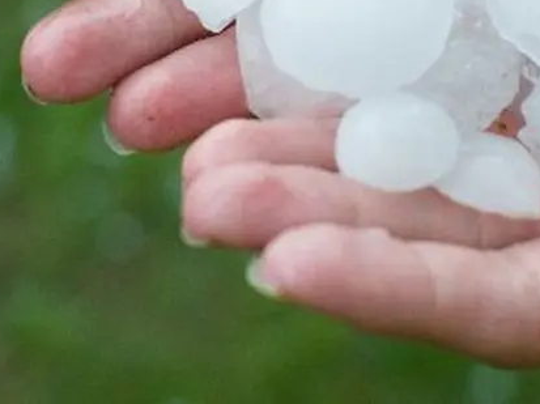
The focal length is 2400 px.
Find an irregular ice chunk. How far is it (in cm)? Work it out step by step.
Pixel: (356, 12)
Opposite edges: (262, 12), (453, 11)
Size in pixels = √((453 - 262)² + (12 - 11)²) = 191 px
Actual size ≈ 3.4 cm
Depth = focal length · actual size / size in pixels = 2400 · 3.4 / 191 = 42.7 cm
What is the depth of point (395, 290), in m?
0.379
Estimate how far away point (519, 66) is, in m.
0.444
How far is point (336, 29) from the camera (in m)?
0.426
